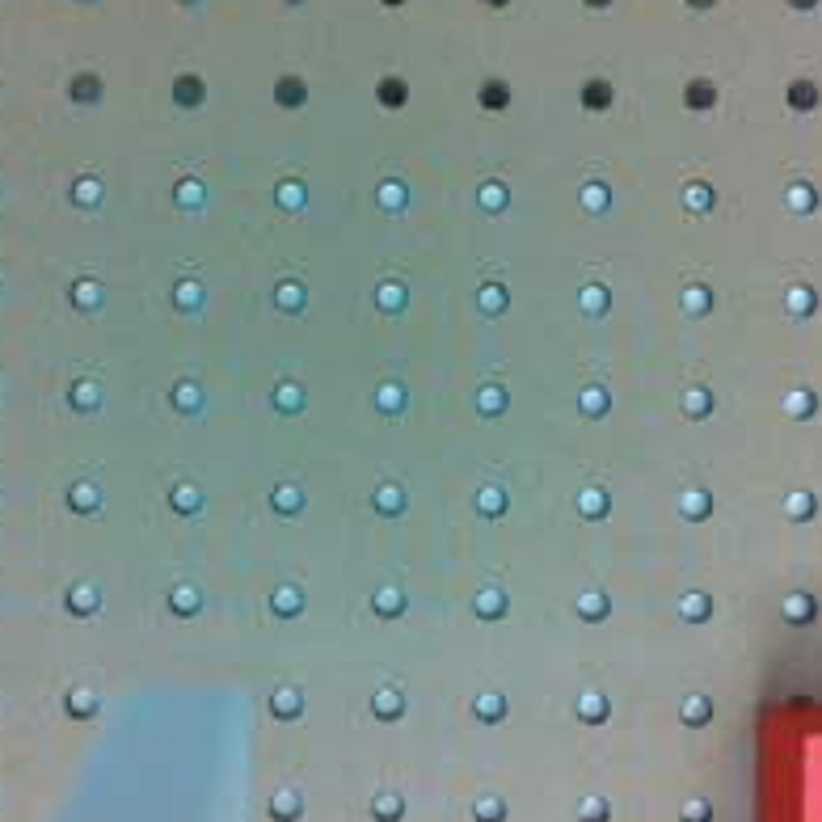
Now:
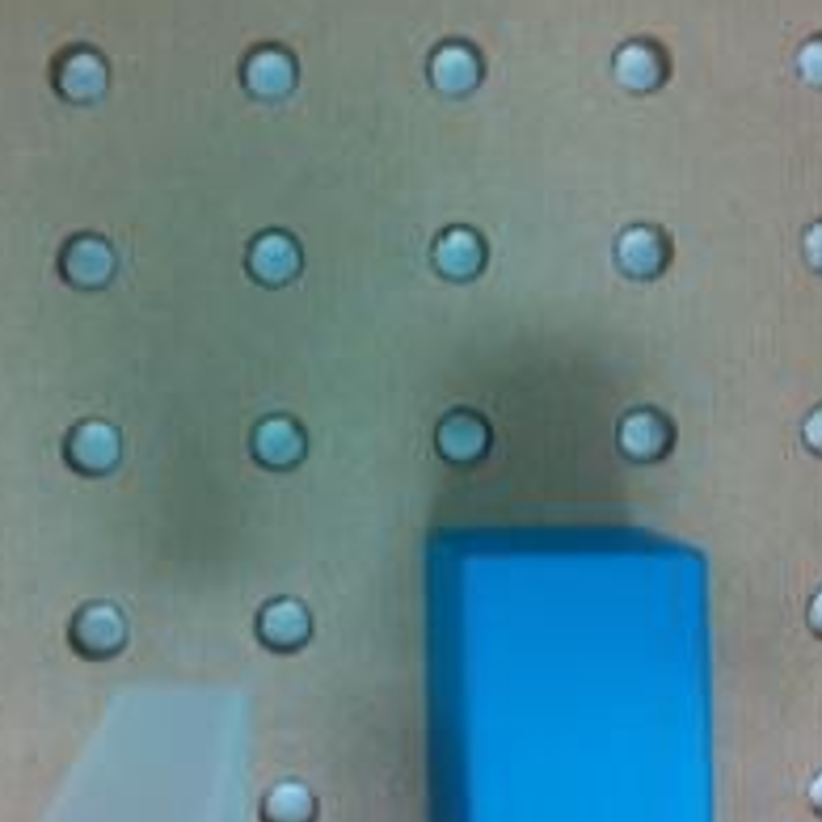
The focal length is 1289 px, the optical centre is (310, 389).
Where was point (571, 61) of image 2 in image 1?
[451, 703]
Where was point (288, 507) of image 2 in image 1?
out of view
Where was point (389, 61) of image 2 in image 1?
[352, 700]
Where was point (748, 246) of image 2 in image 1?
[548, 810]
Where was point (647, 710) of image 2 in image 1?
out of view
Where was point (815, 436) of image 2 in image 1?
out of view
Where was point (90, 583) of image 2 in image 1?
out of view
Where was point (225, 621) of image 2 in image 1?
out of view
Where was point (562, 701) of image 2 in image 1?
out of view
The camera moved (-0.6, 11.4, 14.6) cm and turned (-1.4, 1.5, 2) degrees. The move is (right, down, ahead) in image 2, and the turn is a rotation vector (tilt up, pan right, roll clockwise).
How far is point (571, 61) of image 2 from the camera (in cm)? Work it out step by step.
Same point in image 1: (451, 703)
Lens distortion: small
Without the rotation = (451, 703) rotated by (1.4, -1.5, -2) degrees = (426, 665)
Shift in y = 665 - 61 = 604 px
Pixels from centre = 665 - 389 = 276 px
Depth = (focal length · move down - pixels from centre · move ahead) / shift = (1289 · 11.4 - 276 · 14.6) / 604 = (14694.6 - 4029.6) / 604 = 10665 / 604 = 17.7 cm
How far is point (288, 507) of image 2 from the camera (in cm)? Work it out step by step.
Same point in image 1: out of view, so can't triangulate
Estimated depth ≈ 17.6 cm
